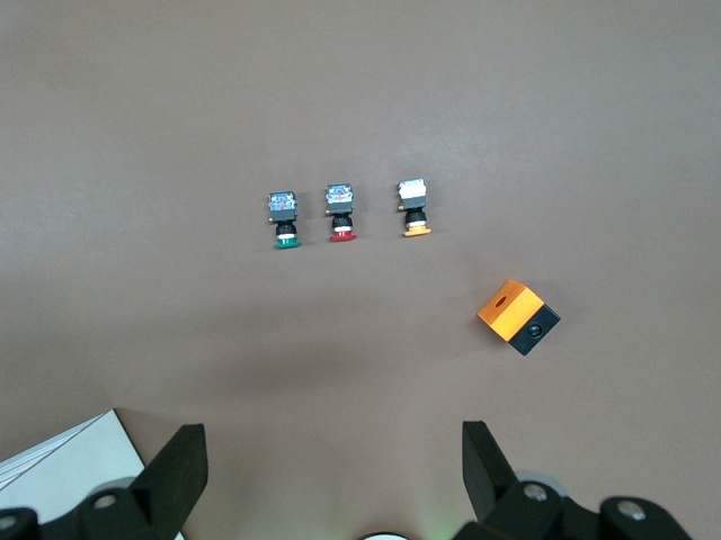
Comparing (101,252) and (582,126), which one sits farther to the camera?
(101,252)

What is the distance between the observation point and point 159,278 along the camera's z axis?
66.2cm

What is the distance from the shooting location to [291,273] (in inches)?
25.79

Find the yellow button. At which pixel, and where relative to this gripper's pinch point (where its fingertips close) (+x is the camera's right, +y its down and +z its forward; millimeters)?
(414,208), offset (83, -149, 455)

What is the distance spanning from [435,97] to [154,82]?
0.404m

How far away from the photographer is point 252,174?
637 mm

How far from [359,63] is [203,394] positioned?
1.807 ft

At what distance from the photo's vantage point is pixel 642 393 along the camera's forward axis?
0.662 m

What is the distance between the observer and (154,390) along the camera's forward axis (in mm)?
684

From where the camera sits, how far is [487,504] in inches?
4.74

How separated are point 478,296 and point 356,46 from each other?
400 millimetres

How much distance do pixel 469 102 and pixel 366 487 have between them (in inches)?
24.02

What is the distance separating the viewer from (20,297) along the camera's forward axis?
2.202 feet

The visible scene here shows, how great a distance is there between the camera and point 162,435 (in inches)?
27.29

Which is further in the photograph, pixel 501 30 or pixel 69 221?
pixel 69 221

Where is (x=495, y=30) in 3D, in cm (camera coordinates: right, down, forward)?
(18.3, -33.5, 60.1)

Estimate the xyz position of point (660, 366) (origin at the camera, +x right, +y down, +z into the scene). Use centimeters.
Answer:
(45.2, 14.4, 65.6)
